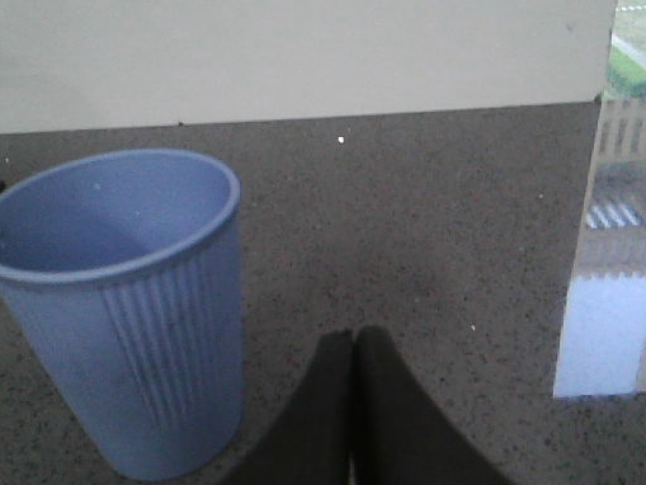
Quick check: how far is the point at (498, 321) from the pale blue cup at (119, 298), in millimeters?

188

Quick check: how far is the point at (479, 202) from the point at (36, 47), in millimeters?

371

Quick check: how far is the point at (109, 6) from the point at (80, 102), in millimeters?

88

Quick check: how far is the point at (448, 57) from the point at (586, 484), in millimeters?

363

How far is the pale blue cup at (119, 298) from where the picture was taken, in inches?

7.1

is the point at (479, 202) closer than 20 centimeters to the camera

Nope

